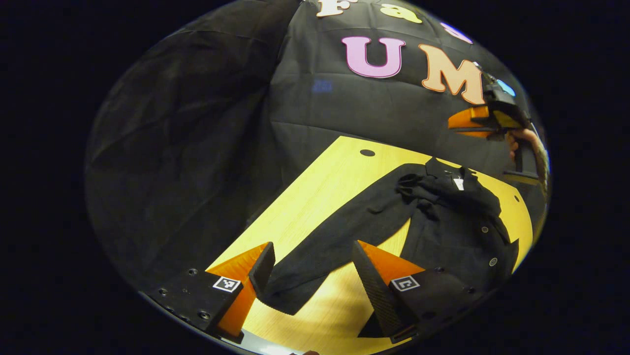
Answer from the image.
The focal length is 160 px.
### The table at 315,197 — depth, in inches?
11.5 inches

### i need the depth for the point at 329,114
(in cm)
69.2 centimeters

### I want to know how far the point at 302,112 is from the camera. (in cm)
73.8 centimeters

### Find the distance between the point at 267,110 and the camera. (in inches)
27.6 inches

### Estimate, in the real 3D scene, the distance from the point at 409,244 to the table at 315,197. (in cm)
19.4 centimeters

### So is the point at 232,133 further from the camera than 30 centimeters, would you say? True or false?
True

